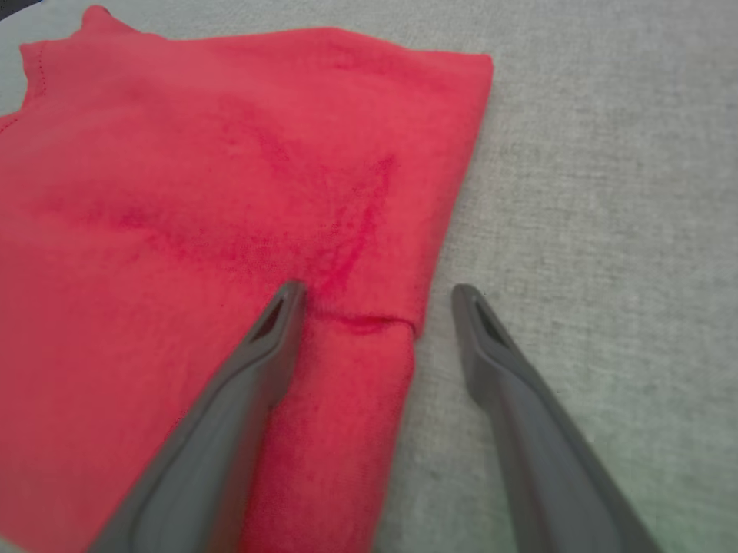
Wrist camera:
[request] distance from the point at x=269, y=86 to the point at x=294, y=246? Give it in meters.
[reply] About 0.061 m.
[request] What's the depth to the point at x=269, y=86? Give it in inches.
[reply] 5.0 in.
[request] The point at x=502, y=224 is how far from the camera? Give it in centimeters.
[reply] Looks like 10.3 cm.
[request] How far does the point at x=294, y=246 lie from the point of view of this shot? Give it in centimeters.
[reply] 10.4 cm, roughly.
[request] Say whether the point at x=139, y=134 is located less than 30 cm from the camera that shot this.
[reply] Yes
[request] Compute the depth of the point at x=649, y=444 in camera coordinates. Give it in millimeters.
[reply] It's about 72 mm away.
